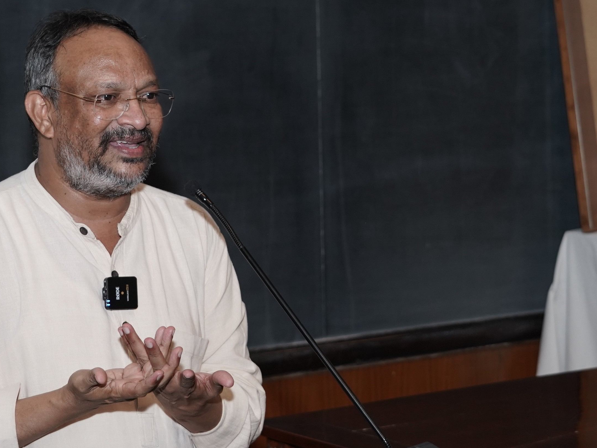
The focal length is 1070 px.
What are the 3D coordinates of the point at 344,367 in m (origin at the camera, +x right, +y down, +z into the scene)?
(0.18, 0.56, 4.19)

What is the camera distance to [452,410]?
2.51 meters

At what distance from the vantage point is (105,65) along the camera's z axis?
1.94 metres

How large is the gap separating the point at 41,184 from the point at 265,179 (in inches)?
77.9

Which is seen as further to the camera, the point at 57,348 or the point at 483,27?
the point at 483,27

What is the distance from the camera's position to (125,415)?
192cm

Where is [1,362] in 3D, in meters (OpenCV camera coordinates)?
(-0.52, 0.24, 1.85)

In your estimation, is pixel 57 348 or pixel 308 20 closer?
pixel 57 348

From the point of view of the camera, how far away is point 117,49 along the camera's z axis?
197 centimetres

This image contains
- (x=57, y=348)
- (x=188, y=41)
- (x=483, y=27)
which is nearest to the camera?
(x=57, y=348)

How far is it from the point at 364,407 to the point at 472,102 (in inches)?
95.9

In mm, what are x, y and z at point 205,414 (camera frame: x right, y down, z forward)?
(-163, 333, 1867)

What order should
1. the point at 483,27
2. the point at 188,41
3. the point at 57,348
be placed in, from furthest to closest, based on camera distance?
the point at 483,27, the point at 188,41, the point at 57,348

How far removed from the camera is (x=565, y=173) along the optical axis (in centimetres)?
477

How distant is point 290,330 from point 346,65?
104 cm

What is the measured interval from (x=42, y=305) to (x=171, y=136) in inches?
75.0

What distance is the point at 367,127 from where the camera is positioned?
13.8 feet

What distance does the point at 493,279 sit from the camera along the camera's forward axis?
4.61 meters

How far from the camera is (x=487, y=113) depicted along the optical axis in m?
4.53

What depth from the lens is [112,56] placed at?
77.0 inches

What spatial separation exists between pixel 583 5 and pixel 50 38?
2.99 meters

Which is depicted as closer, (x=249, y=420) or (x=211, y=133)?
(x=249, y=420)

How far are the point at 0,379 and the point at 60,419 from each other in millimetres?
206
